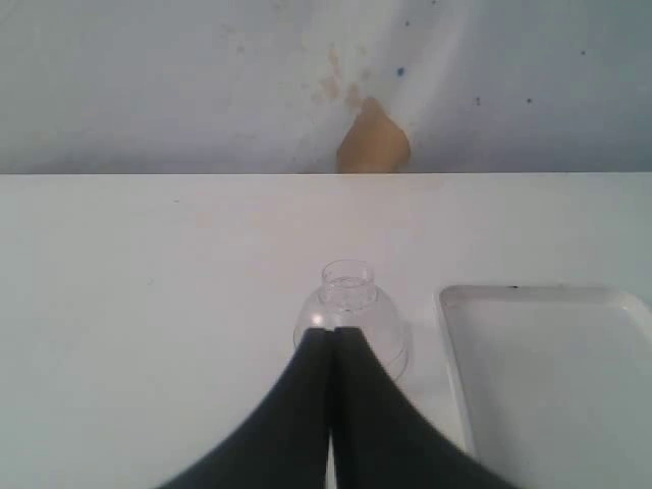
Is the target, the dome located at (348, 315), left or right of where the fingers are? Confirmed: right.
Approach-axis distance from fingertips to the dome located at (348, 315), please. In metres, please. 0.216 metres in the pointing direction.
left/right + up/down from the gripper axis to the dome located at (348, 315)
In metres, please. It's 0.016 metres to the right and 0.119 metres down.
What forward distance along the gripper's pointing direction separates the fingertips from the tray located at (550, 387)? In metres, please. Roughly 0.198 metres ahead of the tips.
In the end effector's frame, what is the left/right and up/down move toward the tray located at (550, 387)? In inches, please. To line the gripper up with the tray located at (550, 387) in its own frame, it should move 6.3 inches to the right and 6.6 inches down.
